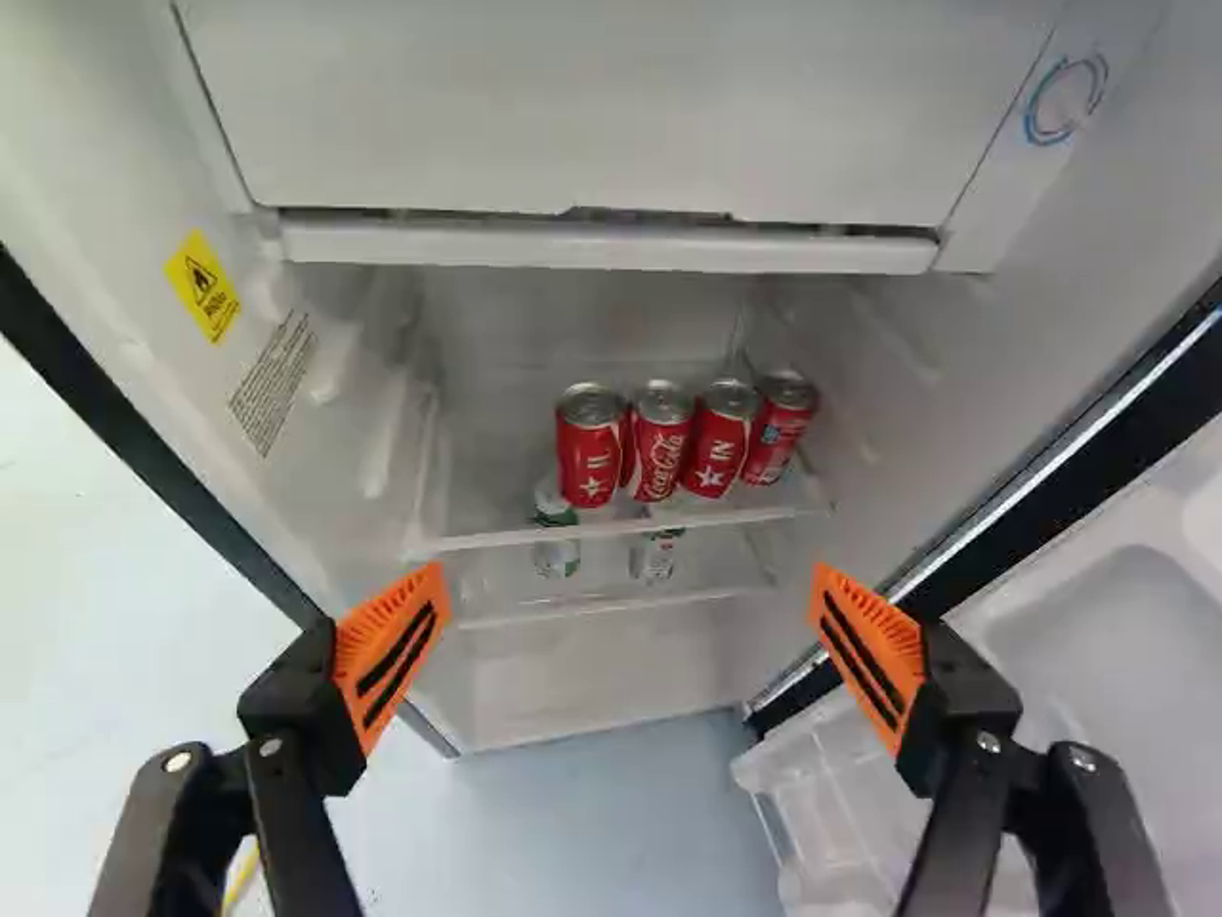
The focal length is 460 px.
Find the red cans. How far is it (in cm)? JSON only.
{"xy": [659, 442], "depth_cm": 36.8}
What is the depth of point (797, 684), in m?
0.556
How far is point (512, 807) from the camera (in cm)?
58.2
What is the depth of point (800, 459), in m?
0.472
